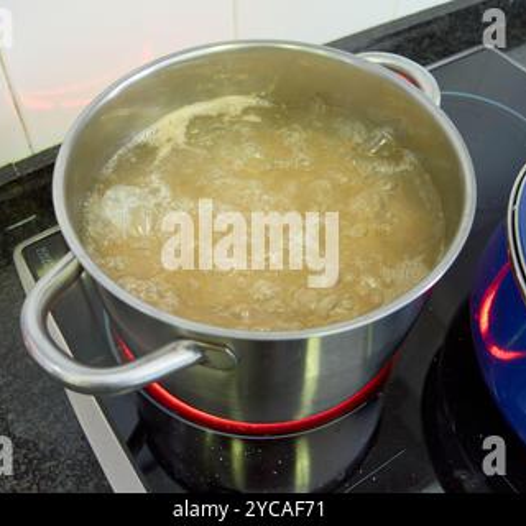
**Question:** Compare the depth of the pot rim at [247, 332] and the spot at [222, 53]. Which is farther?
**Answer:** spot at [222, 53]

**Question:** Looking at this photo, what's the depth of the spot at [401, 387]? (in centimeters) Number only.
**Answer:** 70.8

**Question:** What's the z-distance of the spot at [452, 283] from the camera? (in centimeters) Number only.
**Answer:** 75.3

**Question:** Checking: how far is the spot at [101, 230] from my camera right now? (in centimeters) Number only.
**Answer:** 69.6

